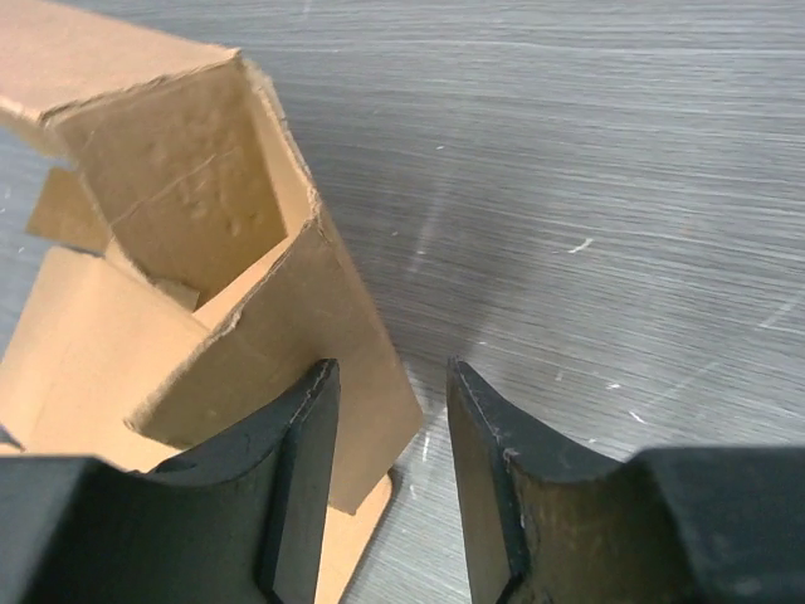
Q: How far laterally do the gripper fingers have to travel to be aligned with the paper box at (149, 132)? Reply in plain English.
A: Roughly 5.8 centimetres left.
Q: remaining gripper advance to the paper box at (149, 132)? Reply in plain English.
A: 2.8 centimetres more.
